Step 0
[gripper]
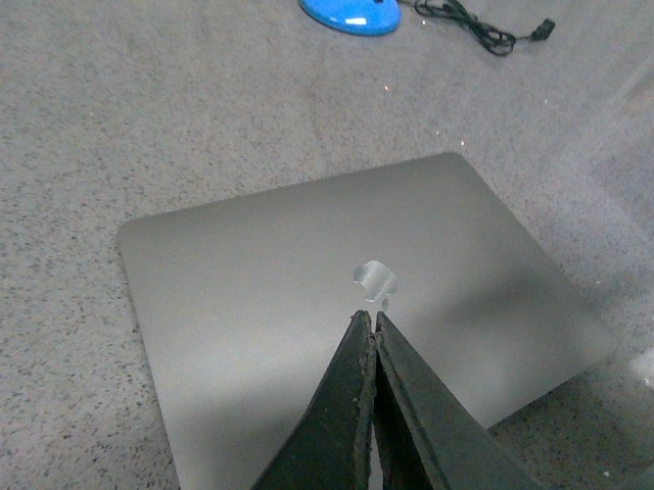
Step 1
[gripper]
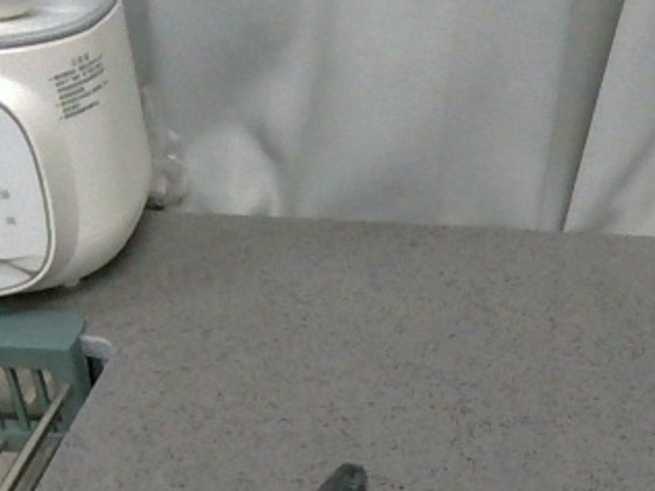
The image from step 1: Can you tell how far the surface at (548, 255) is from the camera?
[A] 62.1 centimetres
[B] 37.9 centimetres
[A] 62.1 centimetres
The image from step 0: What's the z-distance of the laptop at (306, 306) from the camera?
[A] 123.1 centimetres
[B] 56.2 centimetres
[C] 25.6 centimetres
[C] 25.6 centimetres
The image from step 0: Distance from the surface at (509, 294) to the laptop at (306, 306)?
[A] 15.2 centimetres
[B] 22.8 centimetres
[A] 15.2 centimetres
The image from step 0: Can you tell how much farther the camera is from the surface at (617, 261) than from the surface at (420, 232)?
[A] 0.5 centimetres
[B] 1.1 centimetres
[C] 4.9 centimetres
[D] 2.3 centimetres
[C] 4.9 centimetres
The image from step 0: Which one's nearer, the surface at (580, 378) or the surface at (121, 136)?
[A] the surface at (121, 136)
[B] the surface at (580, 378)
[B] the surface at (580, 378)
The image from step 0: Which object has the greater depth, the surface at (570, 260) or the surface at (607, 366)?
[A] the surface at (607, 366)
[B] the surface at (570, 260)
[B] the surface at (570, 260)
